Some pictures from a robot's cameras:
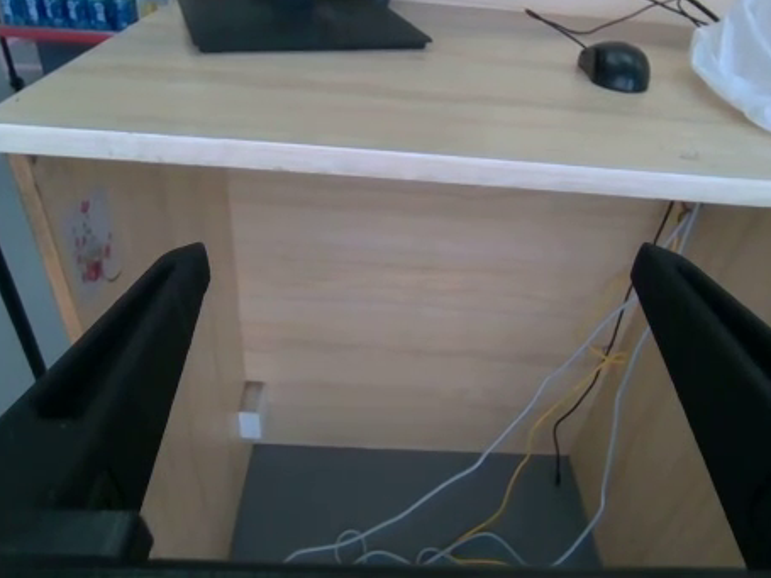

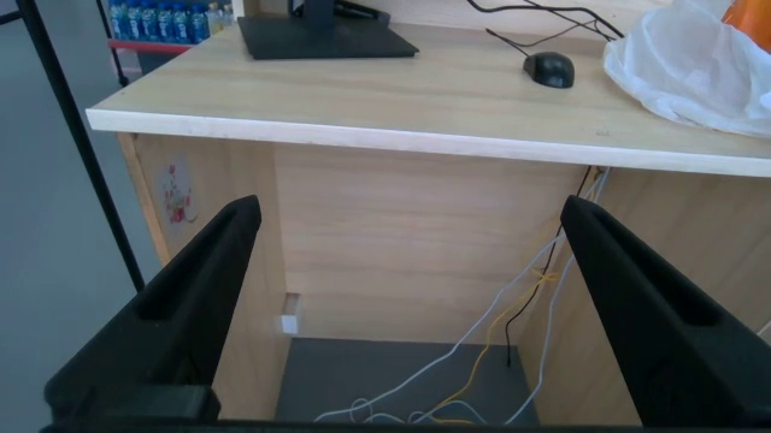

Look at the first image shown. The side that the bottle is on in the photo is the left.
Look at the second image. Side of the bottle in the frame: left.
